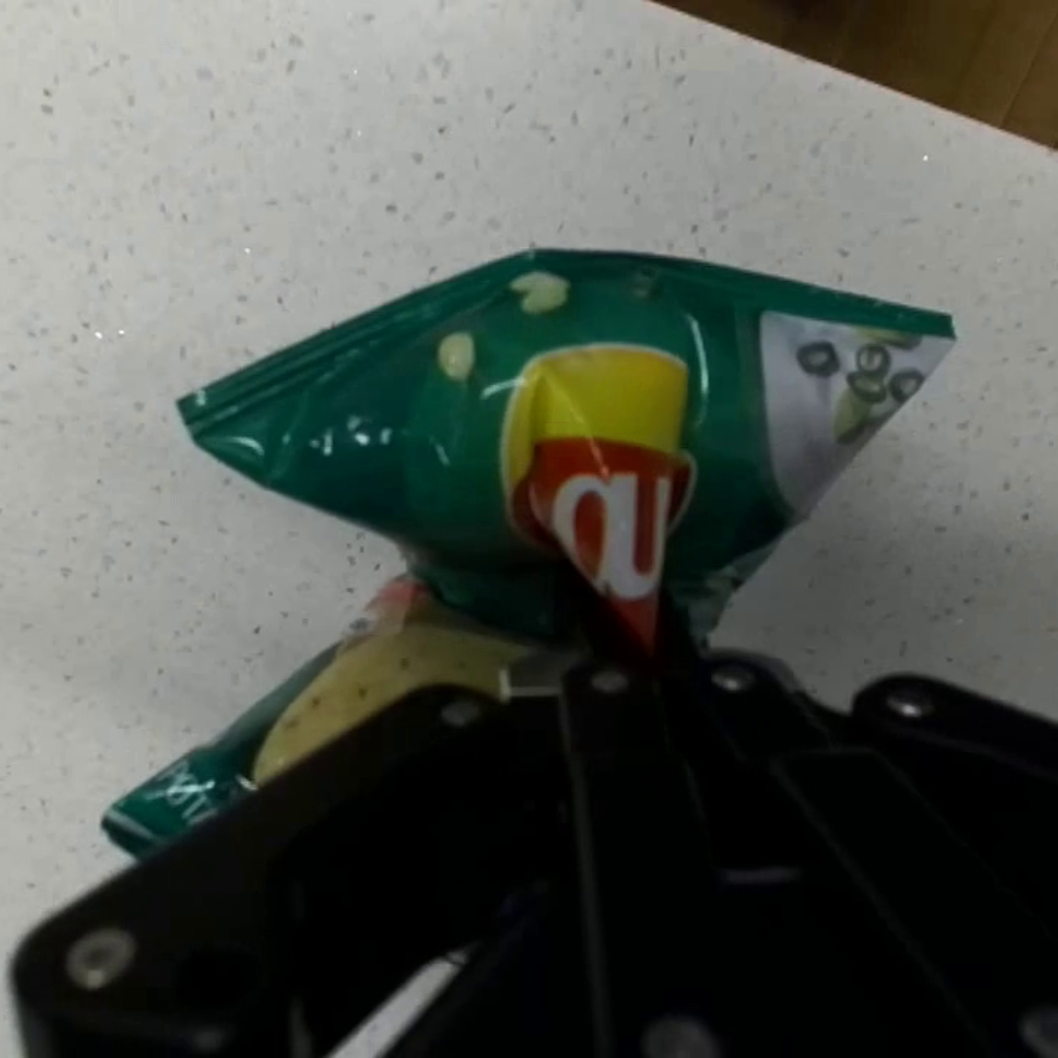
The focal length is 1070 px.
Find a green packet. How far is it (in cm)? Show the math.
Location: (591, 416)
Opposite edges: (182, 412), (841, 467)
Apparent size = sqrt((841 - 182)**2 + (467 - 412)**2) = 661 px
True size ~ 9.9 cm
Depth = focal length * true size / apparent size = 1070 * 9.9 / 661 = 16.0 cm
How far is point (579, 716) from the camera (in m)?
0.115
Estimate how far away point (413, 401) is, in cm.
15.7
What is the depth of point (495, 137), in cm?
29.8
